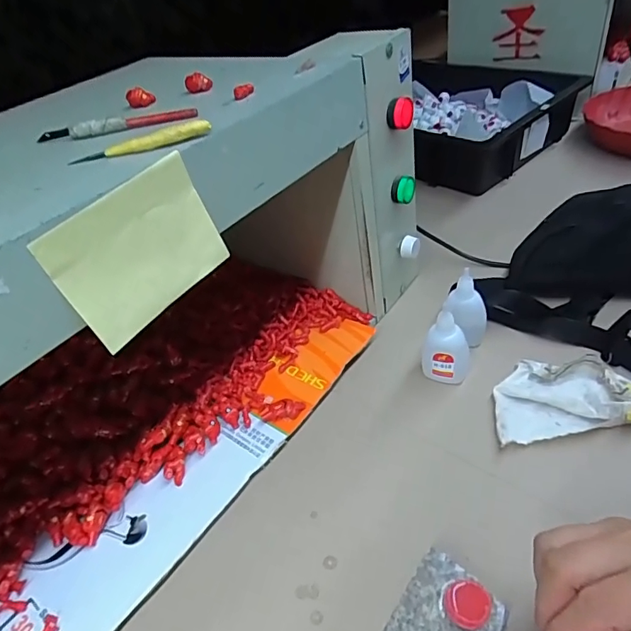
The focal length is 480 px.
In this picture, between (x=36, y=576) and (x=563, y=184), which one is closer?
(x=36, y=576)

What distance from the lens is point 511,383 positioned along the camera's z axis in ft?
1.507

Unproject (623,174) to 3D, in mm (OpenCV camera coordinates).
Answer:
(499, -229, 771)

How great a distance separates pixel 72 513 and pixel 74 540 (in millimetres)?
21

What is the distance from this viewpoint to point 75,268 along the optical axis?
0.250 metres

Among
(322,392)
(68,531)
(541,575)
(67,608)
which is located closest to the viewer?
(541,575)

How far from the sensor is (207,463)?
43.2cm

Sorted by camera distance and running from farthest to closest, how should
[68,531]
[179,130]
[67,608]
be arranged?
1. [68,531]
2. [67,608]
3. [179,130]

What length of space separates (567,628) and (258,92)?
0.370m

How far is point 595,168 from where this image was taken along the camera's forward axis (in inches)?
31.09

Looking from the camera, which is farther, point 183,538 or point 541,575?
point 183,538

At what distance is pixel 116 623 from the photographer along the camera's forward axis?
341 mm

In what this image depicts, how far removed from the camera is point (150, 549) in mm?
379

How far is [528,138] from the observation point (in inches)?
31.08

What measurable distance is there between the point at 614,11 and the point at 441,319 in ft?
3.807

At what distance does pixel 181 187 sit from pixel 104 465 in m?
0.269

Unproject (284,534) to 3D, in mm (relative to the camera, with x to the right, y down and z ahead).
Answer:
(-25, 174, 378)

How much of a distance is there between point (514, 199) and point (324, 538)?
62.0 cm

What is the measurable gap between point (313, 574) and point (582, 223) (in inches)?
17.21

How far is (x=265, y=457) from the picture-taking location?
43.0 cm

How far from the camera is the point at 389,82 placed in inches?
16.76

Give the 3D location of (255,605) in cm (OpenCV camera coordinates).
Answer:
(-4.3, 20.9, 34.2)
